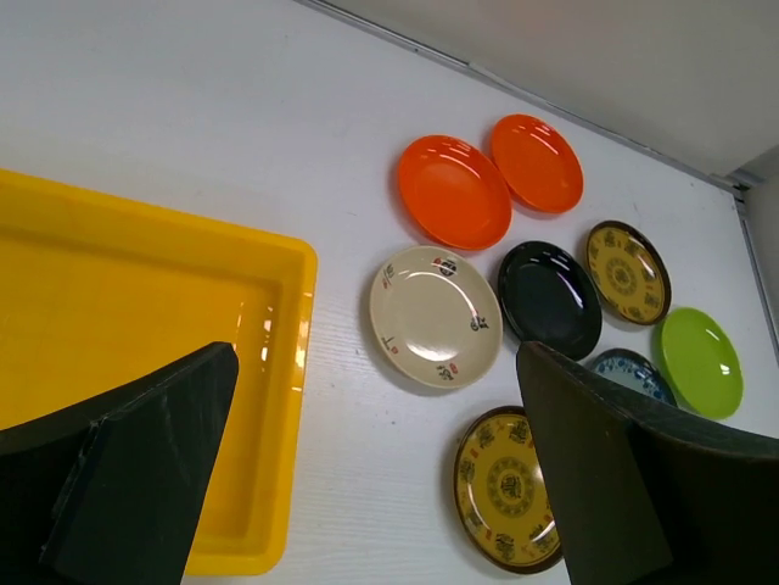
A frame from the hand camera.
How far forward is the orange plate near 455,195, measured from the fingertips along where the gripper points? 365 millimeters along the approach axis.
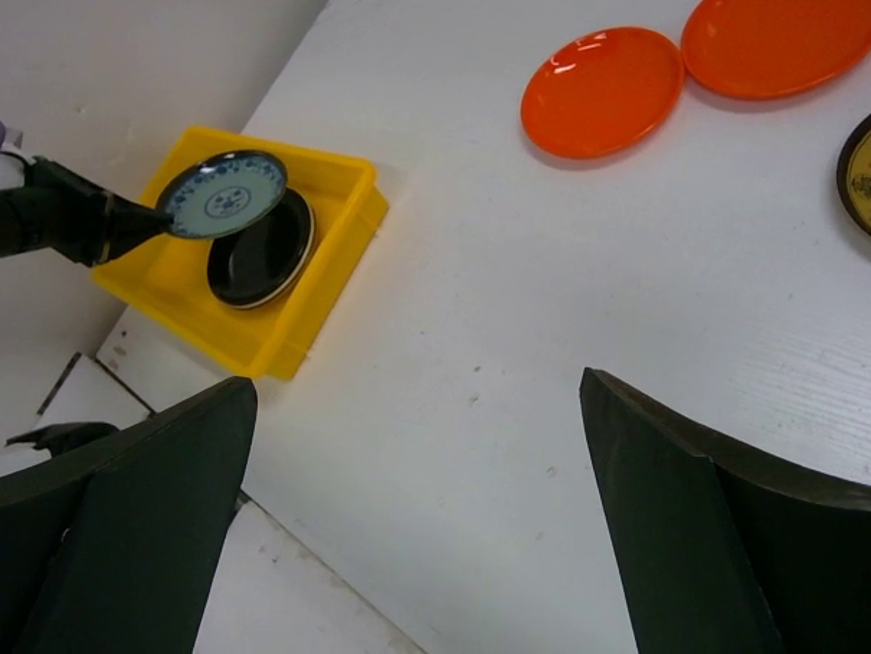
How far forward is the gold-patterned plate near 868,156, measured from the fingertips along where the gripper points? 260 millimeters along the approach axis.
